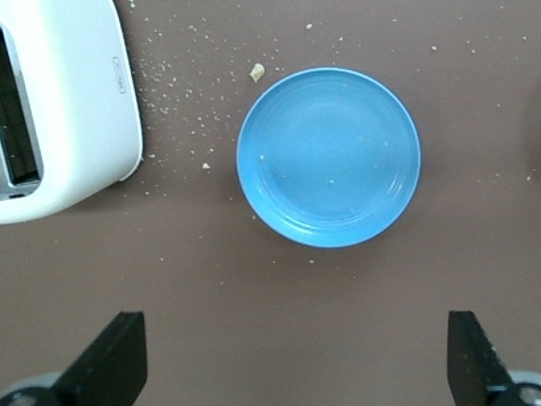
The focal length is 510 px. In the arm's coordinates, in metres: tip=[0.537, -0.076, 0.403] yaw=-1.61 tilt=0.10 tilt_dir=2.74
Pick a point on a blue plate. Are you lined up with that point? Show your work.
Blue plate: at (328, 162)
Going straight down, the gripper lands at: (335, 118)
Gap right in the picture ~ -0.007 m
Gap up in the picture ~ -0.048 m
Picture right, in the arm's axes = (cos(yaw), sin(yaw)) = (cos(-1.61), sin(-1.61)) = (-0.039, -0.999)
Picture up, in the arm's axes = (-sin(yaw), cos(yaw)) = (0.999, -0.039)
Move = gap right * picture right + gap up * picture up = -0.007 * (-0.039, -0.999) + (-0.048) * (0.999, -0.039) = (-0.048, 0.009) m
Goal = tip + move = (0.537, -0.076) + (-0.048, 0.009) = (0.489, -0.067) m
Distance to move = sqrt((-0.048)**2 + 0.009**2) = 0.049 m
Lined up (within 0.02 m)? 0.049 >= 0.02, so no
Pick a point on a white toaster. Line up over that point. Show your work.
White toaster: at (33, 33)
Going straight down, the gripper lands at: (335, 118)
Gap right in the picture ~ -0.234 m
Gap up in the picture ~ 0.096 m
Picture right, in the arm's axes = (cos(yaw), sin(yaw)) = (cos(-1.61), sin(-1.61)) = (-0.039, -0.999)
Picture up, in the arm's axes = (-sin(yaw), cos(yaw)) = (0.999, -0.039)
Move = gap right * picture right + gap up * picture up = -0.234 * (-0.039, -0.999) + 0.096 * (0.999, -0.039) = (0.105, 0.230) m
Goal = tip + move = (0.537, -0.076) + (0.105, 0.230) = (0.642, 0.154) m
Distance to move = sqrt(0.105**2 + 0.230**2) = 0.253 m
Lined up already (within 0.02 m)? 0.253 >= 0.02, so no
